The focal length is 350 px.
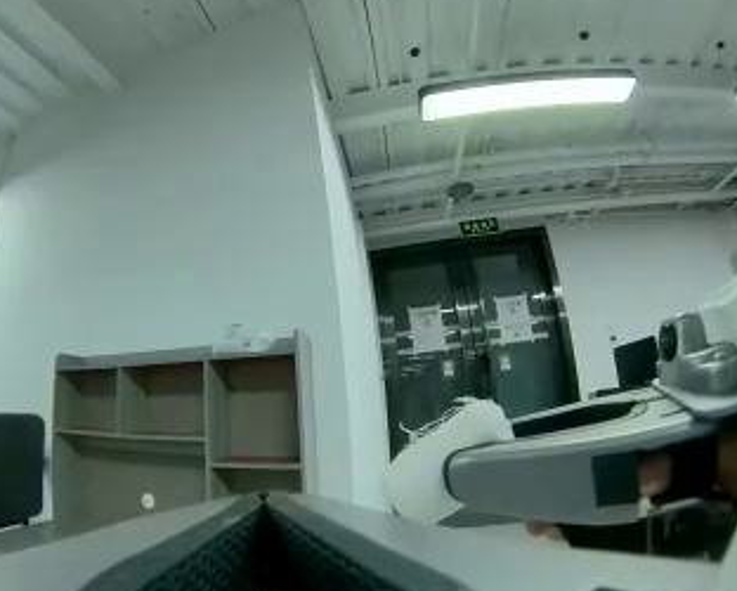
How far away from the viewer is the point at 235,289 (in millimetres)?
1024

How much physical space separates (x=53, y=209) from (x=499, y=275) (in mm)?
3742

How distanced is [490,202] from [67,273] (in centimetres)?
349.8

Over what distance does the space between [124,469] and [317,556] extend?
3.938 feet

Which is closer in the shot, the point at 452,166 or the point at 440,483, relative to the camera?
the point at 440,483

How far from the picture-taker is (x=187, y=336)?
991 millimetres

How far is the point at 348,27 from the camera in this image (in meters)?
1.606

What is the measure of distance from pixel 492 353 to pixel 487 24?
106.96 inches

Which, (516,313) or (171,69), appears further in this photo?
(516,313)

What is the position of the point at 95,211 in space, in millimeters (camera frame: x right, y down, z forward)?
(-1089, -375, 1164)

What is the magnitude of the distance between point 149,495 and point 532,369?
11.327 feet

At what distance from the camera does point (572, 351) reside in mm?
3434

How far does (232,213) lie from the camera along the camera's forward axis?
1094 millimetres

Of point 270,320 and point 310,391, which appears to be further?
point 270,320

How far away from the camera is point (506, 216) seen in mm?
3406

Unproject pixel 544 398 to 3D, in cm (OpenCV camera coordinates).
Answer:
(172.1, 94.3, 340.6)

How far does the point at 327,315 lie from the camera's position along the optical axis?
983mm

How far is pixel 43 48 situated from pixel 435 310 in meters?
3.665

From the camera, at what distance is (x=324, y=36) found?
1627 mm

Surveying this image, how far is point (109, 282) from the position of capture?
1067mm

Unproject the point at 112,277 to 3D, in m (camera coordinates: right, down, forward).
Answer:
(-0.915, -0.079, 1.071)

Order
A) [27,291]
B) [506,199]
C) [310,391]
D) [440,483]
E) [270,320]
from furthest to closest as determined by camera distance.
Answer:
[506,199]
[27,291]
[270,320]
[310,391]
[440,483]

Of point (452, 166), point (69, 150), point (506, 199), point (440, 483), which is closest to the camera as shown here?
point (440, 483)
